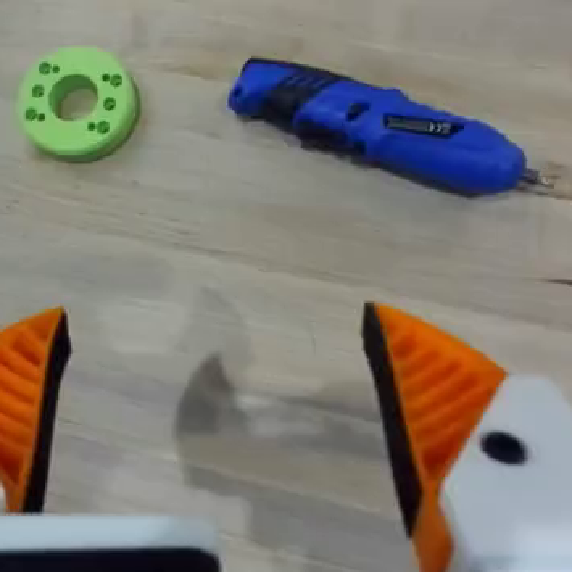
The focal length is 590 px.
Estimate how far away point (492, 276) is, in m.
0.410
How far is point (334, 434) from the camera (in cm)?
40.2
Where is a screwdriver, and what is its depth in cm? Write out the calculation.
Position in the image: (377, 124)
Edge pixels: (237, 77), (533, 179)
Apparent size = √((533 - 237)² + (179 - 77)²) = 313 px
Actual size ≈ 22.2 cm
Distance from the camera = focal length × actual size / apparent size = 590 × 22.2 / 313 = 41.8 cm
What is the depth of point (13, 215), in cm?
45.3
